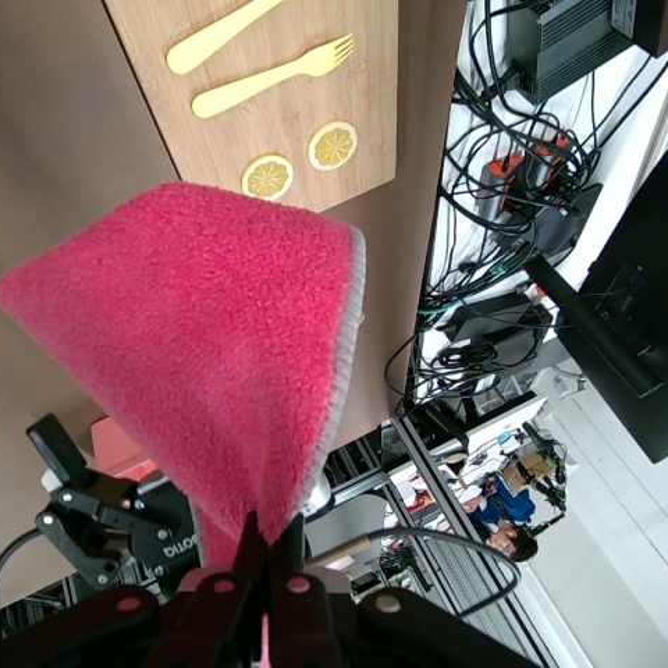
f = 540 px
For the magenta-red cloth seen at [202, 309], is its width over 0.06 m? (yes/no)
Yes.
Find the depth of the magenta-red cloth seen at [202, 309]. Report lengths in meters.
0.190 m.
